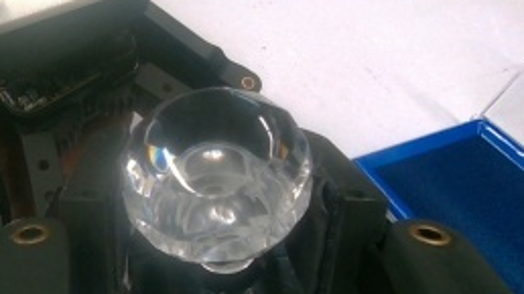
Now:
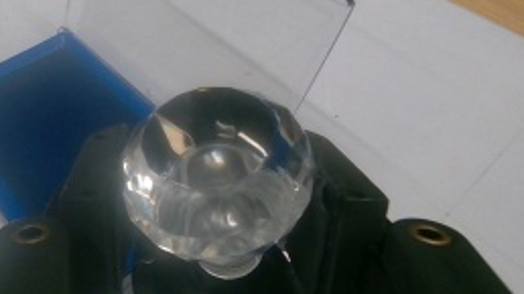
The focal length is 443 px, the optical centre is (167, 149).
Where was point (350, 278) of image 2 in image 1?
on the gripper
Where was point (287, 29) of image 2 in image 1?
out of view
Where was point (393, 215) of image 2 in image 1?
out of view
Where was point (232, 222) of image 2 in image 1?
moved
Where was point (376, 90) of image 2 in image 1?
out of view
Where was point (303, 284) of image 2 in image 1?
on the gripper
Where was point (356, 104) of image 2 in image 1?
out of view
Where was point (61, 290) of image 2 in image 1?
on the gripper
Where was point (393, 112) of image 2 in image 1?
out of view
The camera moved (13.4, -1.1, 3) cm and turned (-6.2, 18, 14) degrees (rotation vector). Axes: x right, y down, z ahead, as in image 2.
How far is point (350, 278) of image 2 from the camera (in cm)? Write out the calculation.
Same point in image 1: it moves with the camera, so can't triangulate
Depth by eye ≈ 7.8 cm
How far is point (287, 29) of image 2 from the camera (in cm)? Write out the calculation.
Same point in image 1: out of view, so can't triangulate
Depth by eye ≈ 16.2 cm
